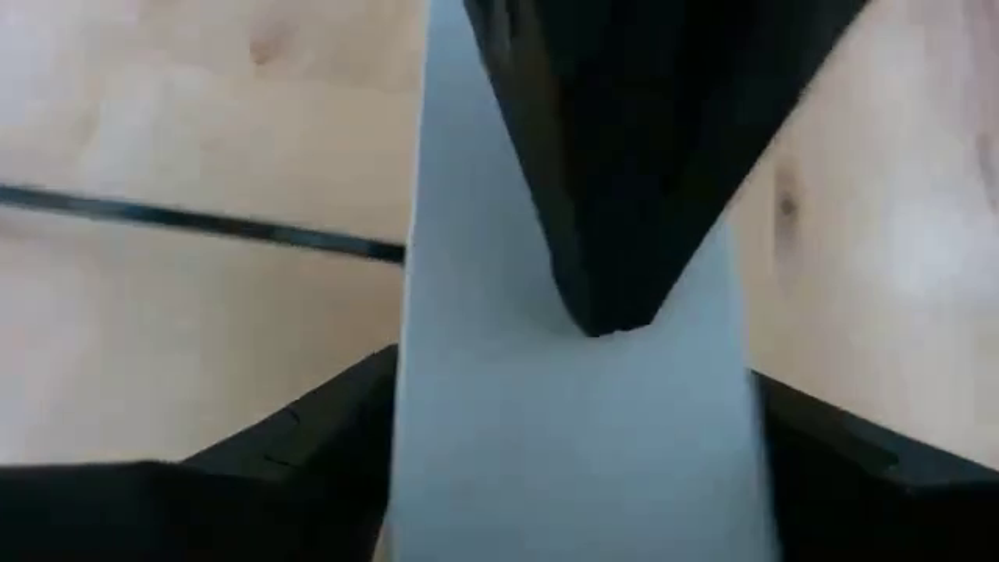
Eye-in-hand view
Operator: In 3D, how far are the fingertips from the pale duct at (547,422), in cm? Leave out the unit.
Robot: 4.0
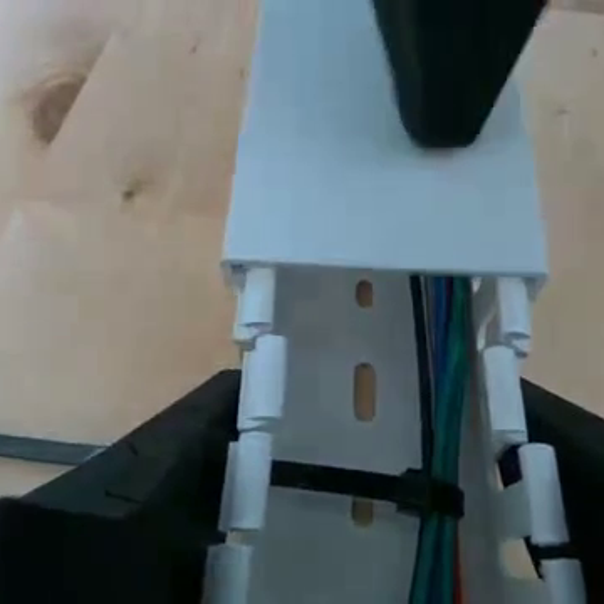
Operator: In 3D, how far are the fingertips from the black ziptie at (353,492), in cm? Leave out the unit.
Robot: 2.4
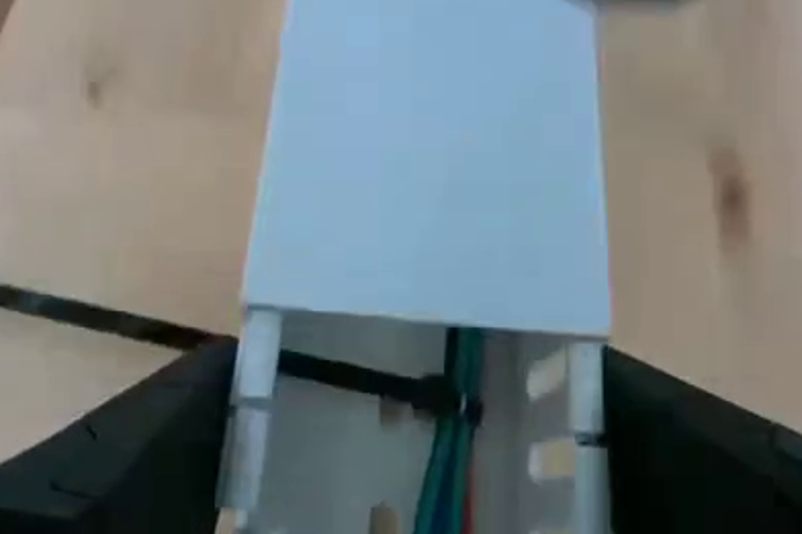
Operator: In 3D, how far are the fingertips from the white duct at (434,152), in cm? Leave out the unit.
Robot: 3.7
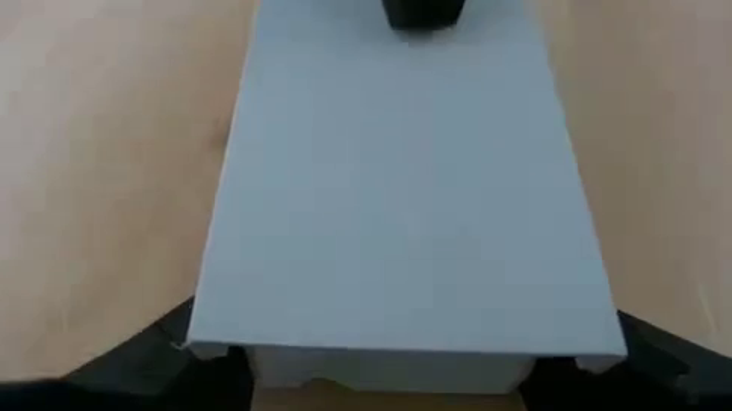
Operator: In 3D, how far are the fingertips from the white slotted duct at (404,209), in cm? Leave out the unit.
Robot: 3.5
